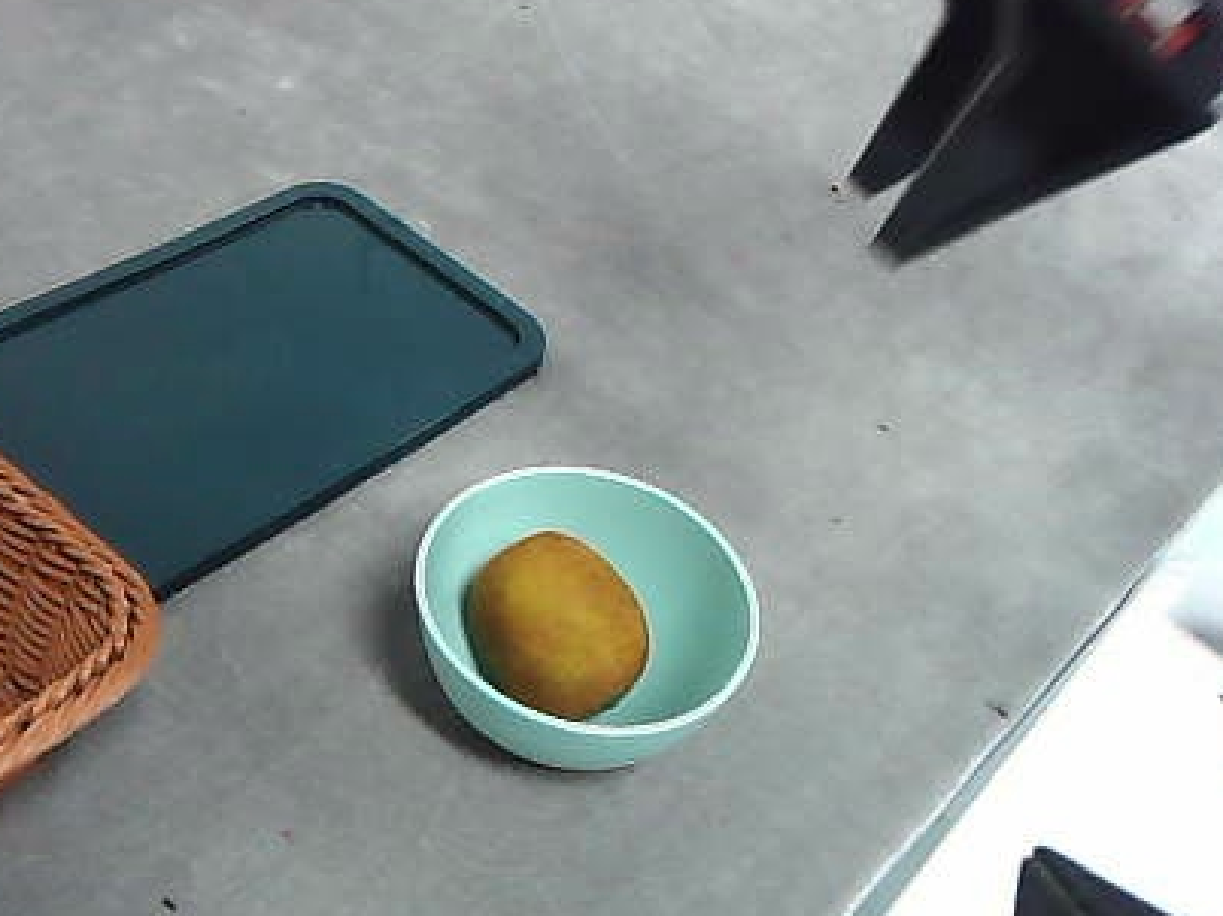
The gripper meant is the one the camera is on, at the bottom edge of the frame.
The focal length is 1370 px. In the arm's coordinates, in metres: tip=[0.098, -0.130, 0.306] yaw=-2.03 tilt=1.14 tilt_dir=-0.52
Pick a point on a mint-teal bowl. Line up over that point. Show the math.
Mint-teal bowl: pixel (708, 629)
Spot straight below the gripper: below the image
Offset right in the image: about 0.105 m
Offset up in the image: about 0.268 m
Image right, in the arm's axes = (cos(yaw), sin(yaw)) = (cos(-2.03), sin(-2.03)) = (-0.443, -0.896)
Image up, in the arm's axes = (-sin(yaw), cos(yaw)) = (0.896, -0.443)
Move = offset right * image right + offset up * image up = 0.105 * (-0.443, -0.896) + 0.268 * (0.896, -0.443) = (0.194, -0.213) m
Target = tip + move = (0.098, -0.130) + (0.194, -0.213) = (0.292, -0.343) m
Distance to move = sqrt(0.194^2 + (-0.213)^2) = 0.288 m
Already lined up (within 0.02 m)? 0.288 >= 0.02, so no
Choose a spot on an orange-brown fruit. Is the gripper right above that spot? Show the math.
Orange-brown fruit: pixel (556, 623)
Spot straight below the gripper: below the image
Offset right in the image: about 0.047 m
Offset up in the image: about 0.254 m
Image right, in the arm's axes = (cos(yaw), sin(yaw)) = (cos(-2.03), sin(-2.03)) = (-0.443, -0.896)
Image up, in the arm's axes = (-sin(yaw), cos(yaw)) = (0.896, -0.443)
Move = offset right * image right + offset up * image up = 0.047 * (-0.443, -0.896) + 0.254 * (0.896, -0.443) = (0.207, -0.155) m
Target = tip + move = (0.098, -0.130) + (0.207, -0.155) = (0.305, -0.285) m
Distance to move = sqrt(0.207^2 + (-0.155)^2) = 0.259 m
Lined up (within 0.02 m)? 0.259 >= 0.02, so no
